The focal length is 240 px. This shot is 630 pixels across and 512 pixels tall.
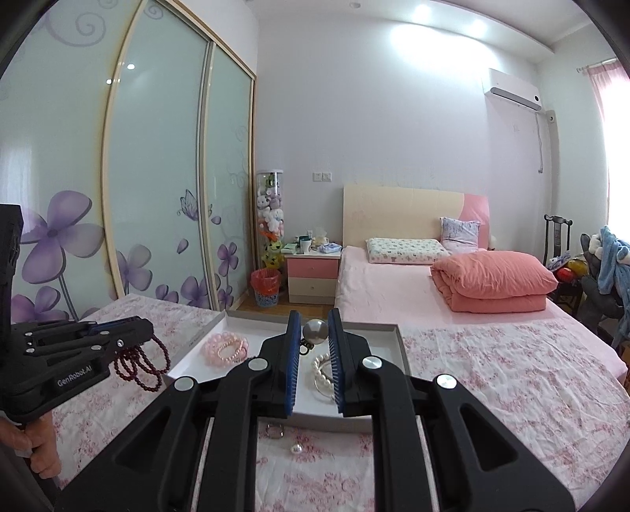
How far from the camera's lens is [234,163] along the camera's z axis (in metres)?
1.90

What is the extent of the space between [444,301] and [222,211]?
5.411ft

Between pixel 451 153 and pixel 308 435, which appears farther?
pixel 451 153

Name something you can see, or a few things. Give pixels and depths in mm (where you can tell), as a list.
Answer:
- small pearl (295,449): 195 mm
- large pearl earring (315,332): 119 mm
- ring (274,430)
- tray (388,338): 389 mm

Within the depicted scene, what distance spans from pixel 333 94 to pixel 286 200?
1.16 m

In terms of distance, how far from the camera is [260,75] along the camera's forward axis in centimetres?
199.0

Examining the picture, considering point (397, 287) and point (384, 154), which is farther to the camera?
point (384, 154)

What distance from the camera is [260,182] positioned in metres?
2.14

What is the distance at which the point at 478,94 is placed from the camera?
5.551ft

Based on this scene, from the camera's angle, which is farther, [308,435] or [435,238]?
[435,238]

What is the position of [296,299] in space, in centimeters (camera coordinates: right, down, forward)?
(-16.2, 39.3, 213.4)

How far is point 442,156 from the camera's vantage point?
6.438ft

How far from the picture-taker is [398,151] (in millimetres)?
2022

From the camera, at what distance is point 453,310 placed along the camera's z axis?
41.88 inches

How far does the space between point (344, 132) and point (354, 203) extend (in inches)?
27.08

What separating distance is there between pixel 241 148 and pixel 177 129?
2.899 feet

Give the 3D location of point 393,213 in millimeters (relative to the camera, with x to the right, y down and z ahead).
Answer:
(718, -383, 2100)

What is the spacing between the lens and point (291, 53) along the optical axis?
1885mm
